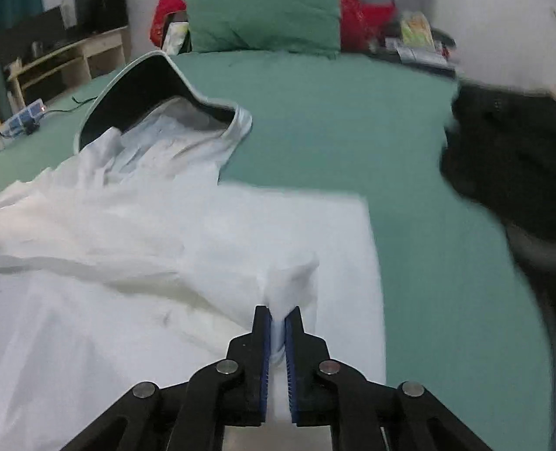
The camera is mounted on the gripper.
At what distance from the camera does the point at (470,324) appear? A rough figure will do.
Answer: 14 cm
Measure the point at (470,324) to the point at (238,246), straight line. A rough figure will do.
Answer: 16 cm
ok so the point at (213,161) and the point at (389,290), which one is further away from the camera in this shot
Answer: the point at (213,161)
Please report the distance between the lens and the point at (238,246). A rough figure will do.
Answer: 16 cm
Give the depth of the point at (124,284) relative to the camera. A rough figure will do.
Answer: 15 cm
